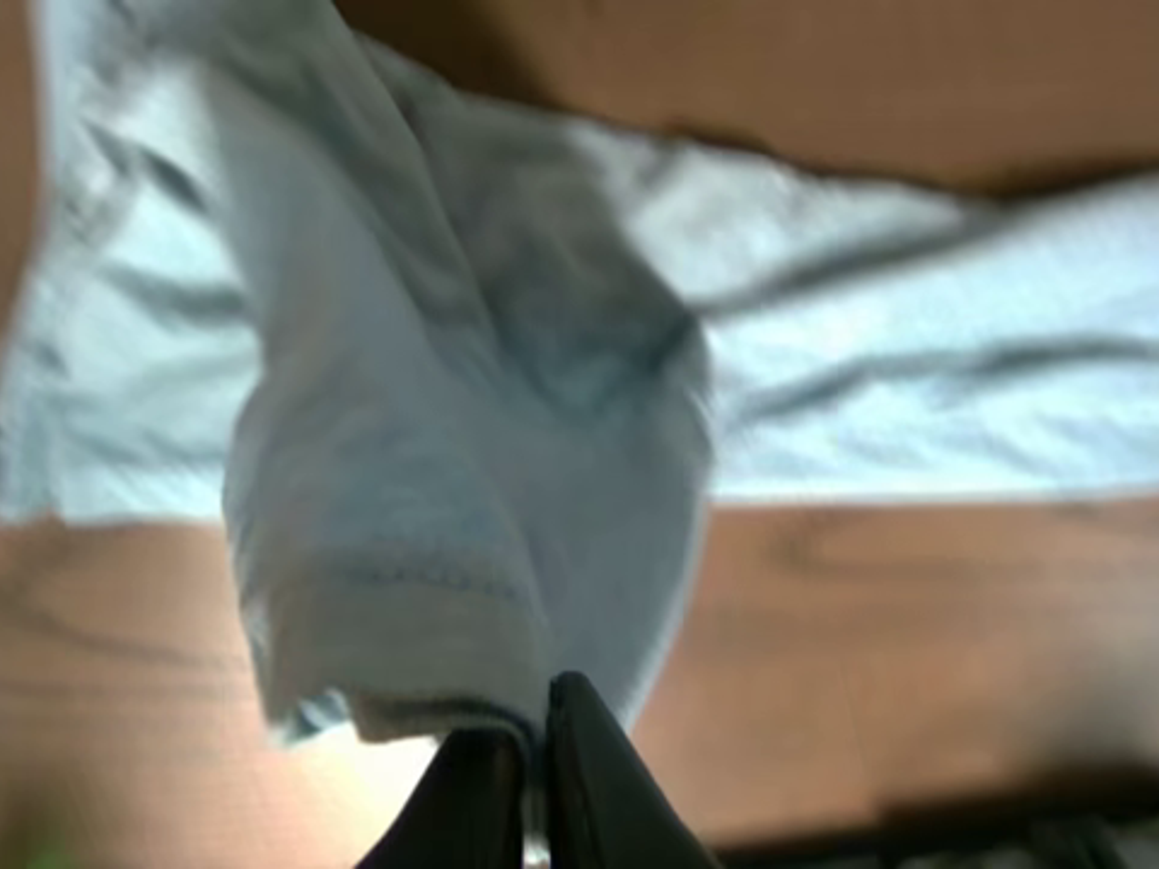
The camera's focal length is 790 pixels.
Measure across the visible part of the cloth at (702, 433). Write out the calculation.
True size ≈ 44.0 cm
Endpoints: (15, 321), (1090, 497)
Size in the image = sqrt((1090 - 15)^2 + (497 - 321)^2) = 1089 px
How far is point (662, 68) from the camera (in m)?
0.266
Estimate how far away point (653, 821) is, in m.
0.061
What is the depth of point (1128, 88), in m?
0.301
